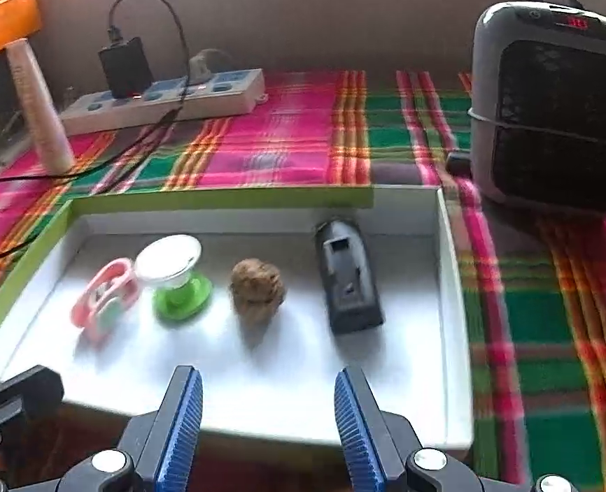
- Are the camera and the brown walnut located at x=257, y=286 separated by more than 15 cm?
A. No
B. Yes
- B
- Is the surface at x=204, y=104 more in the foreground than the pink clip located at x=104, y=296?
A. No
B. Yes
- A
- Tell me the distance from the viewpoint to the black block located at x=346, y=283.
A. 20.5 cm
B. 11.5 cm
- A
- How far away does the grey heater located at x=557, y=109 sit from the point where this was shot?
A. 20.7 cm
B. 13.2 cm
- A
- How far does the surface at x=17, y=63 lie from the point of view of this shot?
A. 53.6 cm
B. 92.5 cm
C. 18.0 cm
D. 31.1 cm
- D
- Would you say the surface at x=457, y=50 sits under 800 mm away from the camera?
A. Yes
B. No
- A
